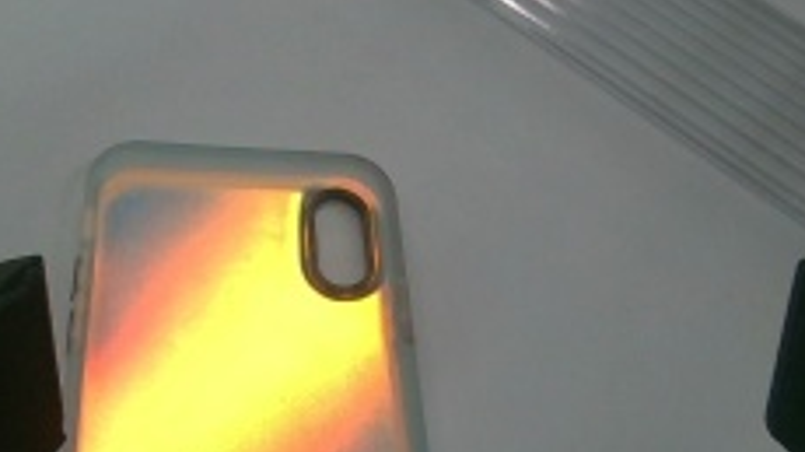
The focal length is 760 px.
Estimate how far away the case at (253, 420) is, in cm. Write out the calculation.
Actual size ≈ 7.4 cm
Opposite edges: (78, 420), (421, 420)
Apparent size = 421 - 78 = 343 px
Depth = focal length × actual size / apparent size = 760 × 7.4 / 343 = 16.4 cm
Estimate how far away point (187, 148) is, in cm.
19.7
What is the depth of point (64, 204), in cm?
18.2
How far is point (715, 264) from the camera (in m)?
0.213
